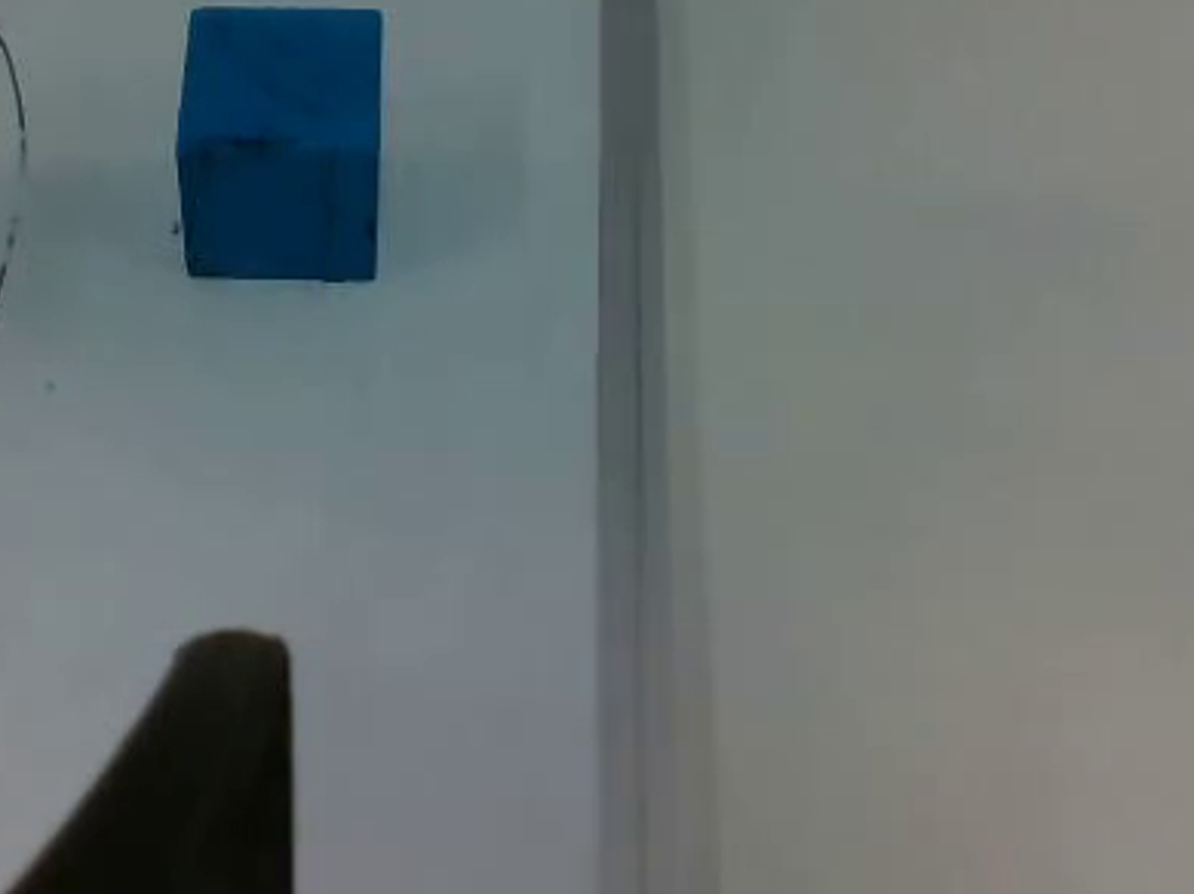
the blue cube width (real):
48 mm
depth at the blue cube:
438 mm
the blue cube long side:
67 mm
